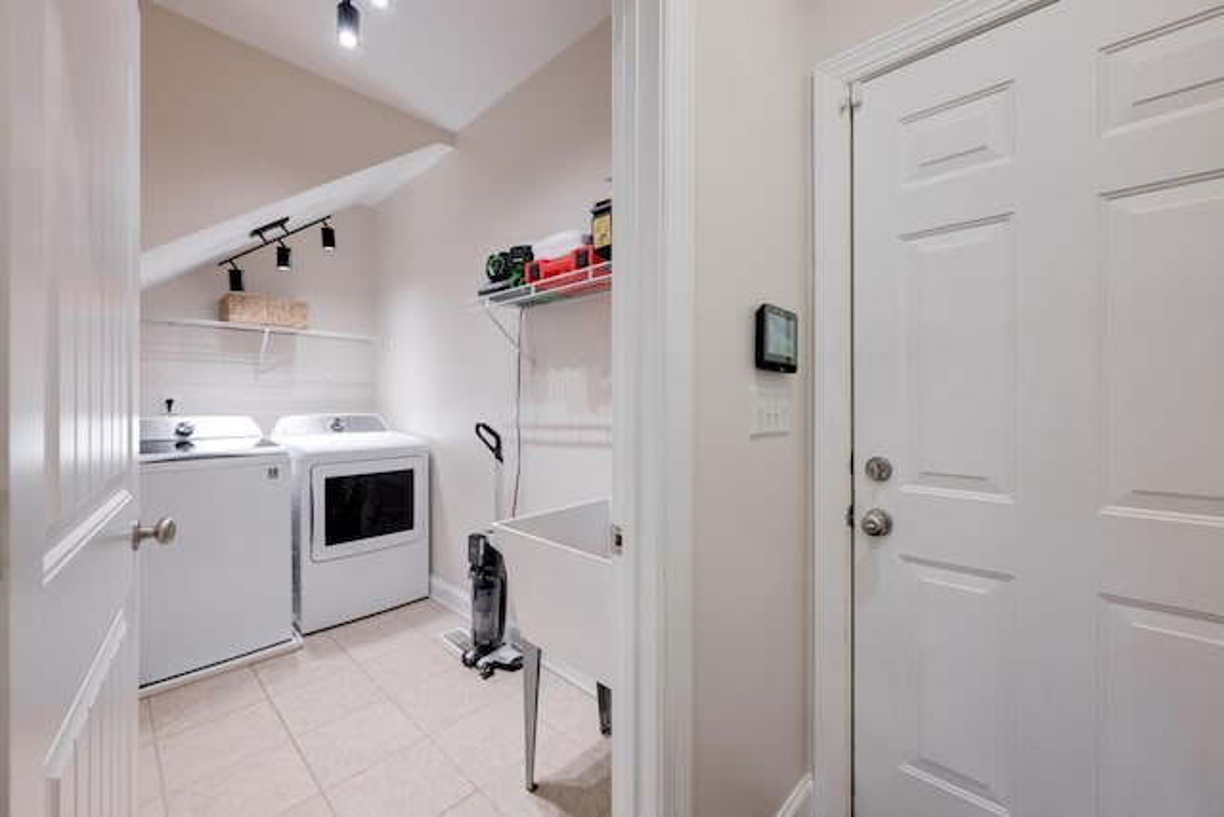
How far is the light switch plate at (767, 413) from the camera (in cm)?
123.6
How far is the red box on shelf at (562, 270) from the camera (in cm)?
194.0
